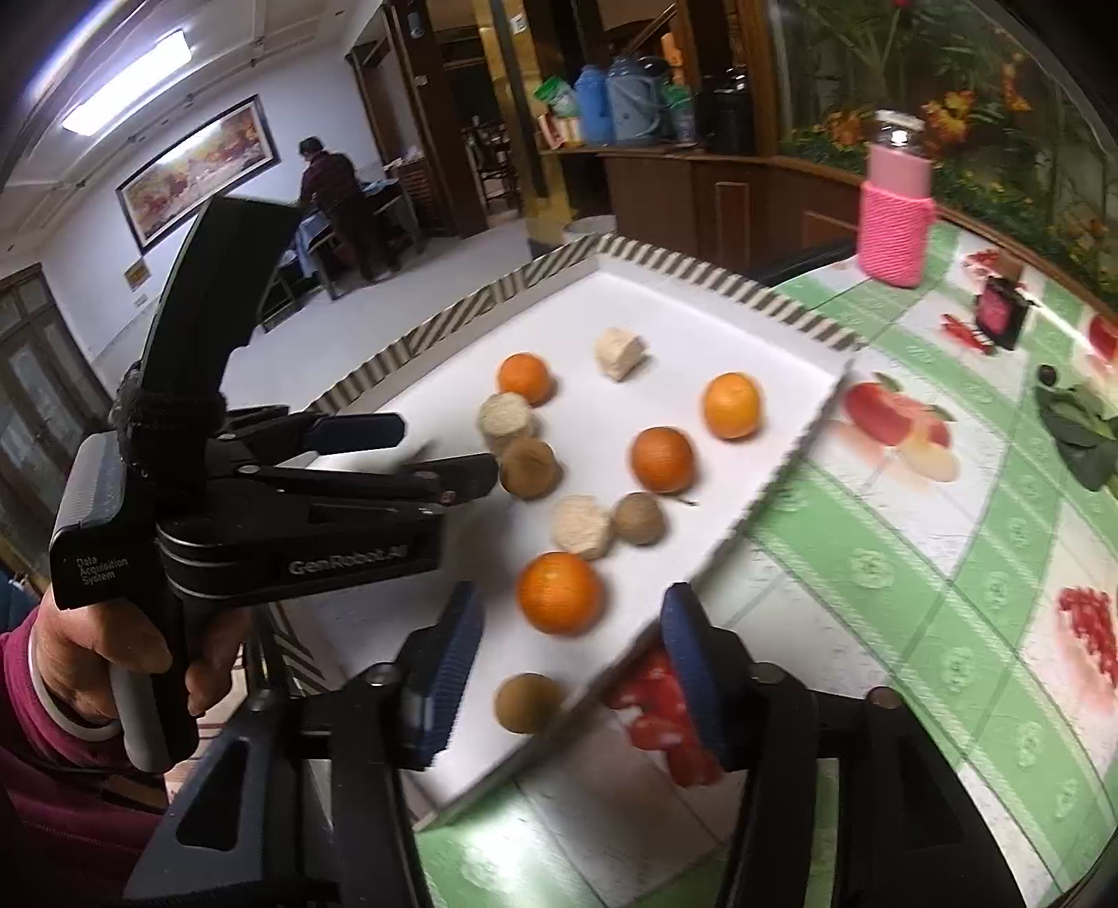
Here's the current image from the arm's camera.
Would the pink-sleeved bottle at (898, 247) be in the half of this photo touching the neighbouring image if the neighbour went on the right? yes
Were the wrist camera rolled upside down about its lens axis, would the small orange at (557, 587) show up to the right or left of the pink-sleeved bottle at (898, 247)? right
